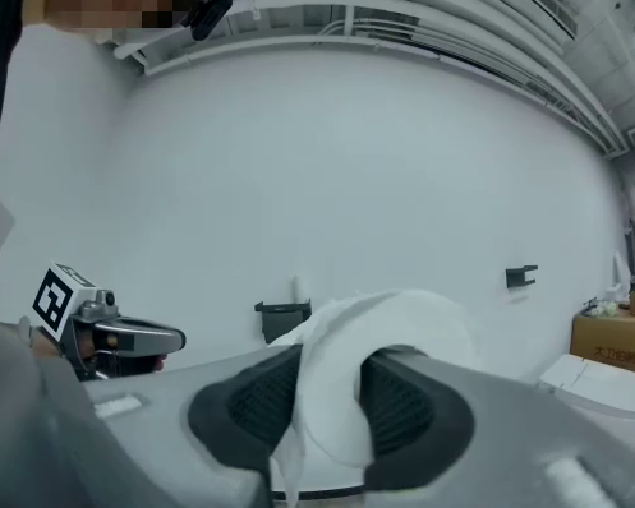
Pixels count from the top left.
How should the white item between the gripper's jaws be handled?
Hold it gently but securely, since squeezing too hard could crush or tear it.
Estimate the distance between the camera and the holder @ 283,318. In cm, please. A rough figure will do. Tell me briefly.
Roughly 62cm from the viewpoint.
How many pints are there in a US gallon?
There are eight pints in a US gallon.
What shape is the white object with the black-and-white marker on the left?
A cube
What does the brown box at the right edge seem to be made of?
It seems to be made of cardboard.
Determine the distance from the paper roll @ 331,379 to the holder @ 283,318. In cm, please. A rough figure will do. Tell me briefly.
Estimated: 56cm.
